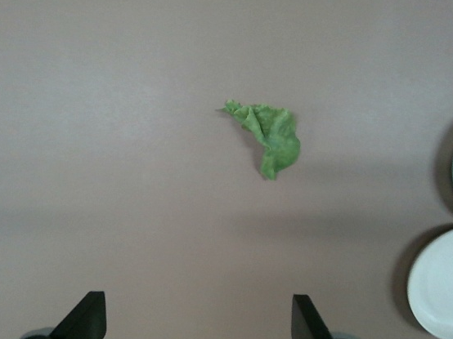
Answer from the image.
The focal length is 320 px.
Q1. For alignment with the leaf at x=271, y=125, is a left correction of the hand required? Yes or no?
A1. no

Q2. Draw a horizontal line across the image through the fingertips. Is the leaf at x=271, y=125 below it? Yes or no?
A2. no

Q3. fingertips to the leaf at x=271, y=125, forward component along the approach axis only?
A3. roughly 28.8 cm

